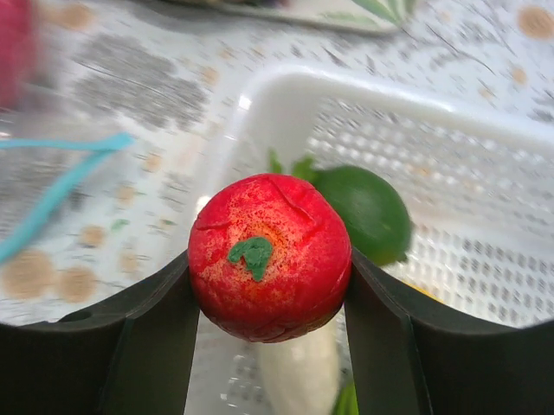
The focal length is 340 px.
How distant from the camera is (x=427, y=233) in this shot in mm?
288

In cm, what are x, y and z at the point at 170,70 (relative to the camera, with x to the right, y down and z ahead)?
(-9.7, -12.9, 31.0)

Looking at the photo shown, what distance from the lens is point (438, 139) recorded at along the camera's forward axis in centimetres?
22.7

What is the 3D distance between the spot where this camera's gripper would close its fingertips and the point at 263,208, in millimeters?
35

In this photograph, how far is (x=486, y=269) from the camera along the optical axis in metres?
0.285

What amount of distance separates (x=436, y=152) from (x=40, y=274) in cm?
31.5

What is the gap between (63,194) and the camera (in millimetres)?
280

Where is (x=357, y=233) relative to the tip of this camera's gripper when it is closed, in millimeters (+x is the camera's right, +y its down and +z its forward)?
(54, -5, 72)

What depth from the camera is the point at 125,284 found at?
0.268 metres

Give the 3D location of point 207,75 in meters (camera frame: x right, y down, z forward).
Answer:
(-0.064, -0.124, 0.310)

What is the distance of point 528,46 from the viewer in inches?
13.17

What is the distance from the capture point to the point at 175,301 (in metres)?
0.102

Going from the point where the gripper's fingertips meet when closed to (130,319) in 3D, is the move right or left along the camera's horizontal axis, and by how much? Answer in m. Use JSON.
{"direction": "left", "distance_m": 0.030}

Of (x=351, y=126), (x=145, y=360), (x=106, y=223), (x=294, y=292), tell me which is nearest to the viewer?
(x=145, y=360)

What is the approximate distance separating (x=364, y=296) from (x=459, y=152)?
0.172 m

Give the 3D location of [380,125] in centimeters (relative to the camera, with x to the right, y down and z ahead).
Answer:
(7.0, -5.8, 23.1)

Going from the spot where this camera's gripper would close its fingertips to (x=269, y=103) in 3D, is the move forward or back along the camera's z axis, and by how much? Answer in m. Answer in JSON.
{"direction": "forward", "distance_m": 0.066}

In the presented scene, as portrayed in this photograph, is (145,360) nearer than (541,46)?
Yes

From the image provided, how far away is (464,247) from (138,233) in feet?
0.896

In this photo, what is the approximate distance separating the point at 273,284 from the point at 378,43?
11.89 inches

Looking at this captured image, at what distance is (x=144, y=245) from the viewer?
10.83 inches

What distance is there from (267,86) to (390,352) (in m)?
0.167

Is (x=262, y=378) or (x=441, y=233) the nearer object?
(x=262, y=378)

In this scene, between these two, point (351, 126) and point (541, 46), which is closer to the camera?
point (351, 126)

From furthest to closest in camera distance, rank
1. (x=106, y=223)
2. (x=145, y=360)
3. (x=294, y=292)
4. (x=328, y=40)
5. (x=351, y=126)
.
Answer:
(x=328, y=40)
(x=106, y=223)
(x=351, y=126)
(x=294, y=292)
(x=145, y=360)

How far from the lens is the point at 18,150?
11.28 inches

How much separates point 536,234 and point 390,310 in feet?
0.931
